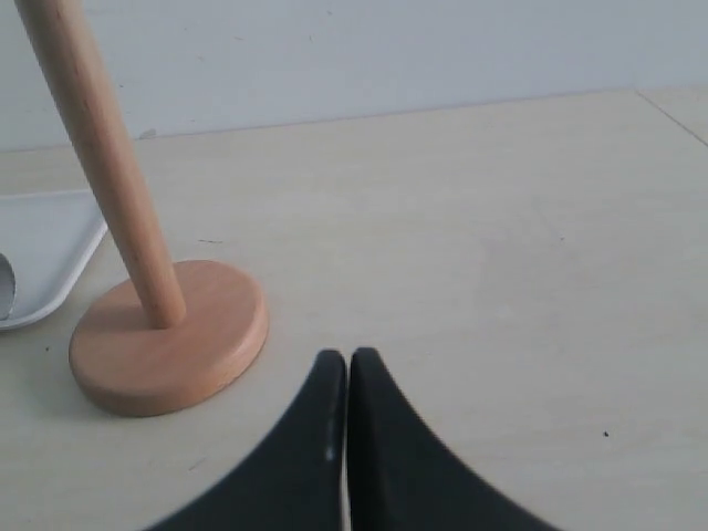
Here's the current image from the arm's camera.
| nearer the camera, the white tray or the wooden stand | the wooden stand |
